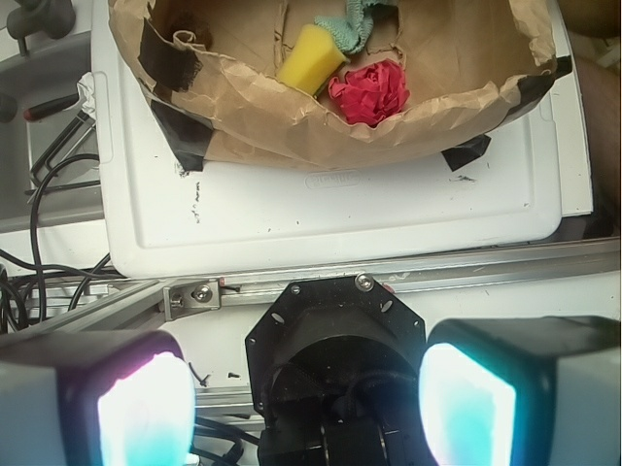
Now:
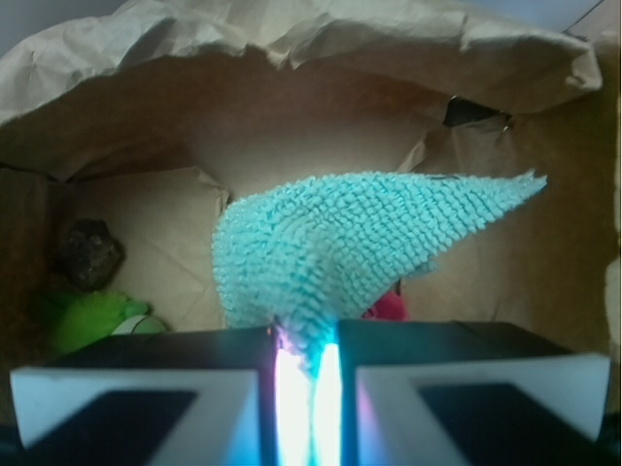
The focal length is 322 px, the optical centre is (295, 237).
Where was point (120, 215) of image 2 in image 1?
[221, 20]
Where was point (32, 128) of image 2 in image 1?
out of view
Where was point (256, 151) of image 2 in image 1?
out of view
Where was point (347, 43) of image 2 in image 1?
out of view
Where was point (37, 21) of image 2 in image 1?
out of view
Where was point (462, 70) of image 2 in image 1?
out of view
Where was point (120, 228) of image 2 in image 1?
[220, 28]
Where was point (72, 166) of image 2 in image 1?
out of view
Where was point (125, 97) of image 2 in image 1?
out of view
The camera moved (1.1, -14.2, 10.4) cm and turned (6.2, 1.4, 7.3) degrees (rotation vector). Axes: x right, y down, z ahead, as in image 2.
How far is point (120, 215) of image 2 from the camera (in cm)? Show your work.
Match in image 1: (221, 20)
Lens distortion: too large to triangulate
Depth ≈ 19.6 cm
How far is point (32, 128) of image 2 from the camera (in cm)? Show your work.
Match in image 1: out of view, so can't triangulate
Depth ≈ 13.1 cm
